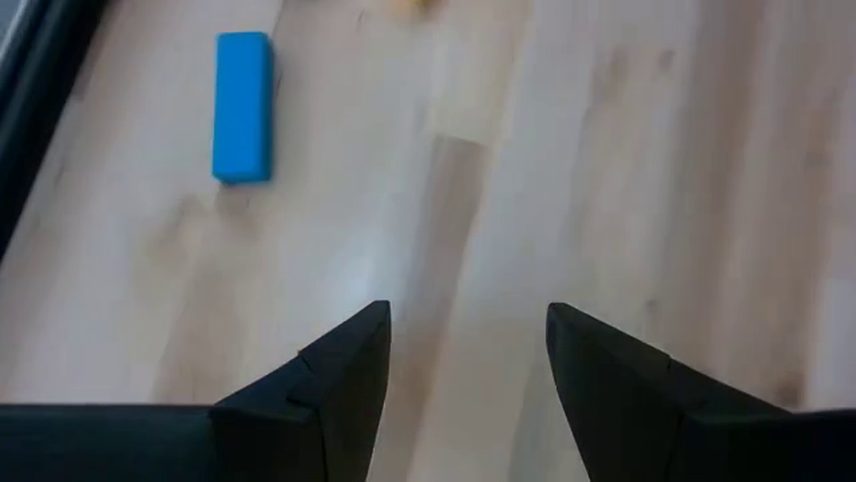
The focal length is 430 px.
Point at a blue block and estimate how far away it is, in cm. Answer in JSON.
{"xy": [245, 58], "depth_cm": 21.7}
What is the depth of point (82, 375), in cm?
21.2
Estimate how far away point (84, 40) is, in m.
0.234
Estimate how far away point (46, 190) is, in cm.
22.6
